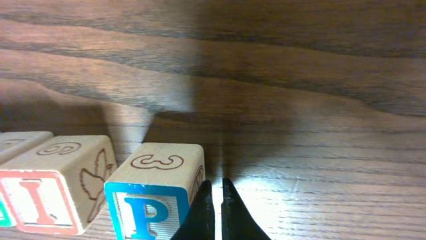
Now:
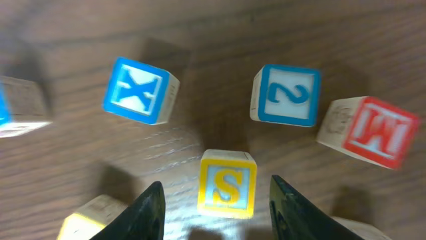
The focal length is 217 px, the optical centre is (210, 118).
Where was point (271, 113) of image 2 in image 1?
out of view
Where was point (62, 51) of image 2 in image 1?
out of view
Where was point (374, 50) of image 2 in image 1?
out of view
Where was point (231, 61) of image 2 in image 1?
out of view
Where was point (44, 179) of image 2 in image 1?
out of view
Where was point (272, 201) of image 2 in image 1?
on the gripper
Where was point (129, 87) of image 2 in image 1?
out of view
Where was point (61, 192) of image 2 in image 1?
out of view
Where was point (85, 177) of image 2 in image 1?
out of view
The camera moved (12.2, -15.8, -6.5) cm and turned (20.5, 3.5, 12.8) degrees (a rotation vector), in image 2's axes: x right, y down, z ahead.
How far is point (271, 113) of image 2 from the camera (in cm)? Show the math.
Same point in image 1: out of view, so can't triangulate
Estimated depth: about 11.2 cm
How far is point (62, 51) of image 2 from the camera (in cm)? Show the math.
Same point in image 1: out of view, so can't triangulate
Estimated depth: about 14.9 cm
